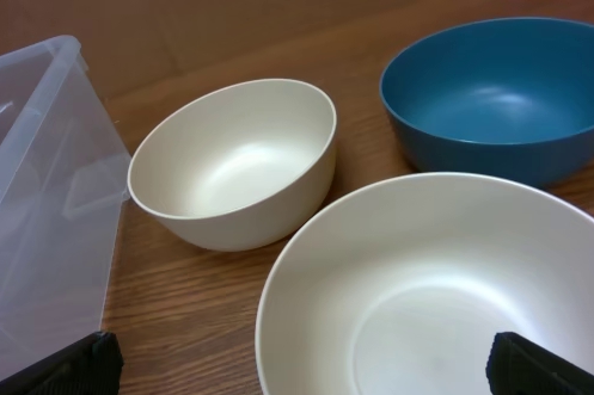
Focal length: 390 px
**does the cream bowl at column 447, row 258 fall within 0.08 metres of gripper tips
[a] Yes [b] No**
b

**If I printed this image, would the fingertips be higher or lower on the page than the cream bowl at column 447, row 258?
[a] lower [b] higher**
a

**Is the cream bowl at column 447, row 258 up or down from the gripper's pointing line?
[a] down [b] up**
a

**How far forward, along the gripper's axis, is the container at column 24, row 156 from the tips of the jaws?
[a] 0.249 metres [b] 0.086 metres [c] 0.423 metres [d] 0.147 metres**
d

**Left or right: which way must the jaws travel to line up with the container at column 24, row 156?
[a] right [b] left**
b

